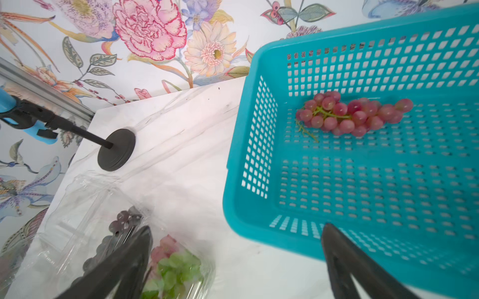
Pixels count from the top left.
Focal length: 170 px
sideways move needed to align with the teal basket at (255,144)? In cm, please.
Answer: 2.8 centimeters right to line up with the teal basket at (255,144).
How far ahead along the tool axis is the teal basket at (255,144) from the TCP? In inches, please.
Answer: That'd be 5.8 inches.
